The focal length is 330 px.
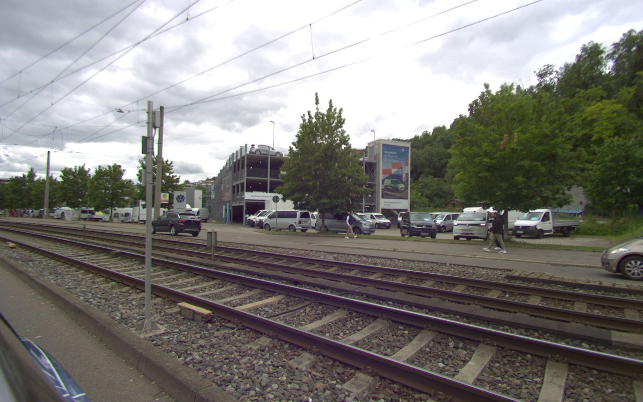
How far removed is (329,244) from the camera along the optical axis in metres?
18.5

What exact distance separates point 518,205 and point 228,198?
38.6 m

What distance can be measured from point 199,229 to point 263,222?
36.6 feet

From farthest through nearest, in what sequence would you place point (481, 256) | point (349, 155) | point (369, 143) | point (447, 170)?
1. point (447, 170)
2. point (369, 143)
3. point (349, 155)
4. point (481, 256)

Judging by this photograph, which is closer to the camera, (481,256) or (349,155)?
(481,256)

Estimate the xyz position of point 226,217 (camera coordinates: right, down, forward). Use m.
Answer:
(-12.87, 2.44, 47.86)

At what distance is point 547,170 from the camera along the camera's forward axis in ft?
54.1

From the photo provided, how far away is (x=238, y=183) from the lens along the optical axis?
42.7m

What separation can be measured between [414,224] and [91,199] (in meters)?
43.7

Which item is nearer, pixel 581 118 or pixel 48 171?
pixel 581 118

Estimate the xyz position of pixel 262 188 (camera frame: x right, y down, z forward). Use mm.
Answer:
(-8139, -1740, 50291)

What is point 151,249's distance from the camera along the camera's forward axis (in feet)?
41.5

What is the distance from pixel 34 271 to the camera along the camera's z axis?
23.3 ft

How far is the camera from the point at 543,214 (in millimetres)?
26667

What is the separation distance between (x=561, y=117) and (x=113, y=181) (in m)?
49.1

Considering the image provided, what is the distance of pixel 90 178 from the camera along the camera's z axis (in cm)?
5341

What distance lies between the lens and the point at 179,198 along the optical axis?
116 feet

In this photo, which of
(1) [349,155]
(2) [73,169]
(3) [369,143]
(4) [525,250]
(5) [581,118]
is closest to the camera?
(4) [525,250]

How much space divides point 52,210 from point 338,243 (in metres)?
63.6

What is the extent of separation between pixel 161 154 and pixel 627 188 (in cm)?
4250

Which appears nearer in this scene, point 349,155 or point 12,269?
point 12,269

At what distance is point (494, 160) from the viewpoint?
15.6 meters

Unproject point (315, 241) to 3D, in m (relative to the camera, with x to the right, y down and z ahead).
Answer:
(-0.06, 2.42, 20.05)
